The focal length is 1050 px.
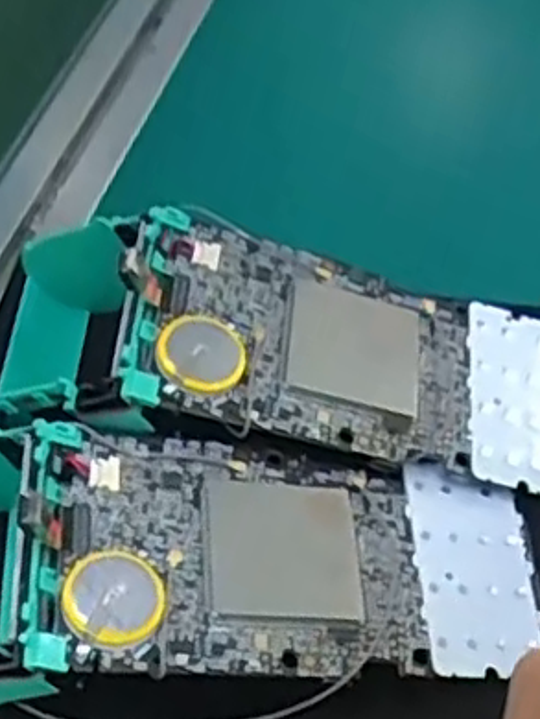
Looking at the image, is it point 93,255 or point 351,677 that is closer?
point 351,677

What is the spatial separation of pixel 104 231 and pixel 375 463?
0.349 ft

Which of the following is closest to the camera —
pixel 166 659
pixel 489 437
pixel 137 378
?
pixel 166 659

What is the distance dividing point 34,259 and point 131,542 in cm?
11.1

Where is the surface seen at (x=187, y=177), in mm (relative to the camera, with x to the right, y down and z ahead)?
(-53, -116, 697)

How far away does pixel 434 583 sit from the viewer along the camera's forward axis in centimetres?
27.8

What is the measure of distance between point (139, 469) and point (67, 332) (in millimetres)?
83

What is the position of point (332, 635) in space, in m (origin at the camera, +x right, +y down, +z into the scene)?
(0.016, 0.069, 0.259)

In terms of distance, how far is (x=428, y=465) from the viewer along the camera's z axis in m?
0.299

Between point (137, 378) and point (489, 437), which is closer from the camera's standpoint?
point (137, 378)

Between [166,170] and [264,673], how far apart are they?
492mm

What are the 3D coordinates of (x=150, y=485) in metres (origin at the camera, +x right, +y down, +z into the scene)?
(-0.031, 0.033, 0.274)

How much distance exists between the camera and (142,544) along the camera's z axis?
0.263 meters

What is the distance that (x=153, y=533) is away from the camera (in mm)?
266

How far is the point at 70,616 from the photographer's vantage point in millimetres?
247

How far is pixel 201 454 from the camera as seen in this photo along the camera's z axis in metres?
0.285

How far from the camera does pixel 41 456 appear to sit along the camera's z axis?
269mm

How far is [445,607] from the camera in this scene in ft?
0.902

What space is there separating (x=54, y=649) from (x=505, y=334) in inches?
6.78

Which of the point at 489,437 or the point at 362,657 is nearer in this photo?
the point at 362,657

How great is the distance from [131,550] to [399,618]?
0.071 m

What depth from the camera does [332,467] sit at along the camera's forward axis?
0.958ft

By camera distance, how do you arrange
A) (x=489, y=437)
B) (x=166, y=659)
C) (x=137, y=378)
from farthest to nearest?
(x=489, y=437) → (x=137, y=378) → (x=166, y=659)
